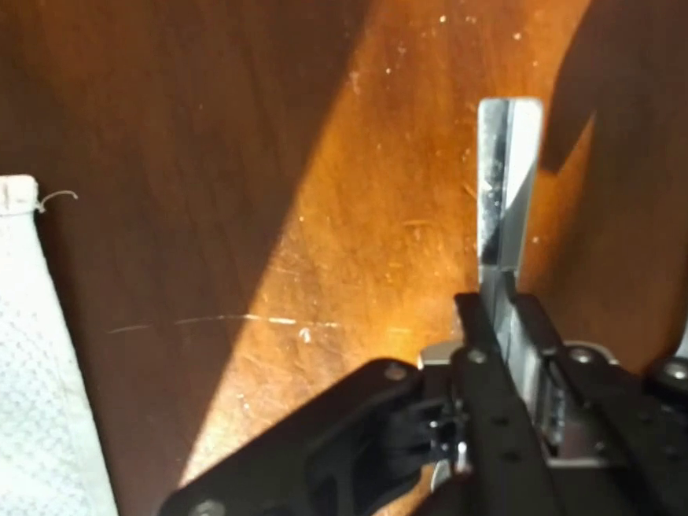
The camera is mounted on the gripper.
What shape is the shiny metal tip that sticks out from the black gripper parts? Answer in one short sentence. It is a long, narrow strip with a squared-off end.
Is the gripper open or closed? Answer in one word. Closed
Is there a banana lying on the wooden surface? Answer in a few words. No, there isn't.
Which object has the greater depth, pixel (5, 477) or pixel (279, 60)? Pixel (5, 477)
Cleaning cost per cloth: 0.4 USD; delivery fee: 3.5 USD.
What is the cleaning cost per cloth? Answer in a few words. 0.4 USD
